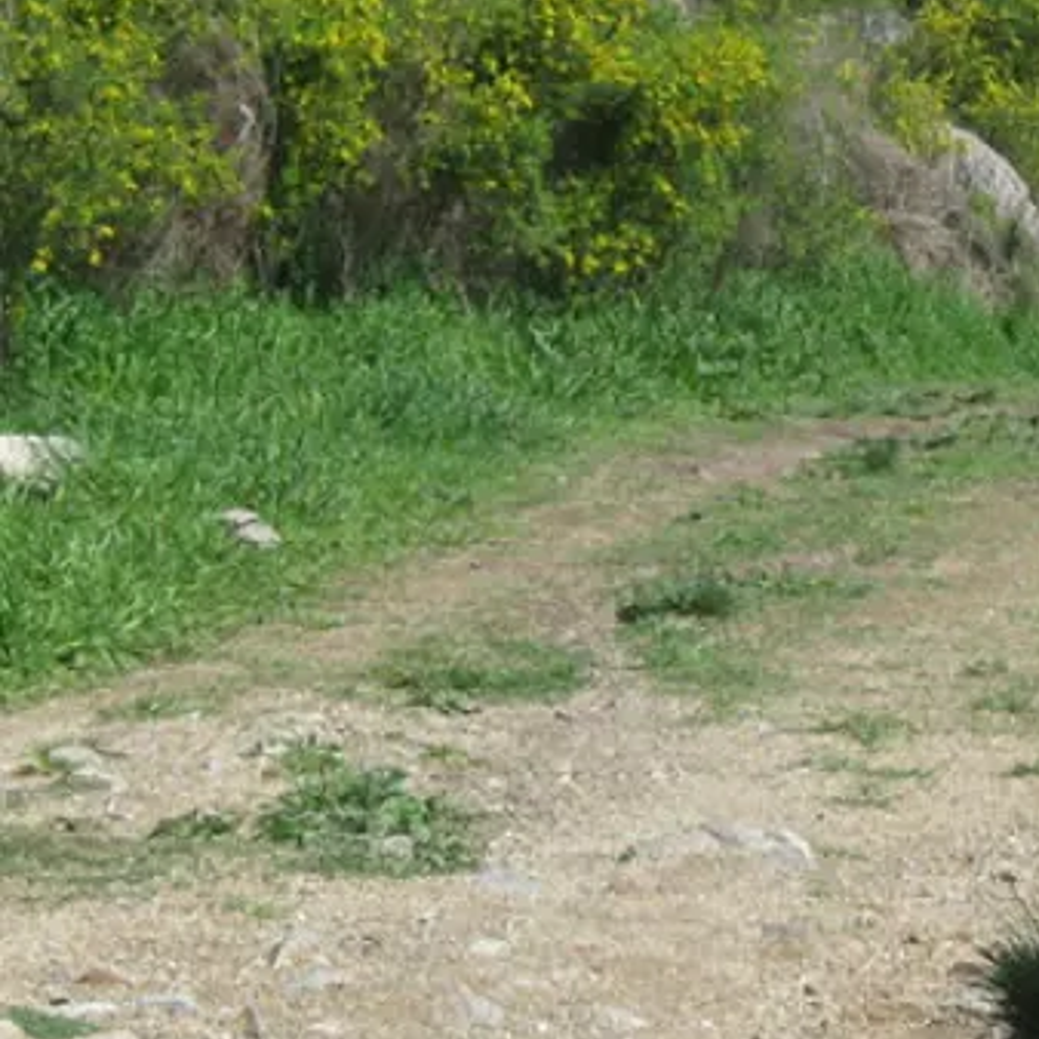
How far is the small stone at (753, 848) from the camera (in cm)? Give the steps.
Edges: (703, 828), (815, 855)
Actual span: about 24.0 cm
Span in the image = sqrt((815 - 703)^2 + (855 - 828)^2) = 115 px
Focal length: about 3370 px
Distance = focal length * actual span / span in the image = 3370 * 24.0 / 115 = 703.3 cm
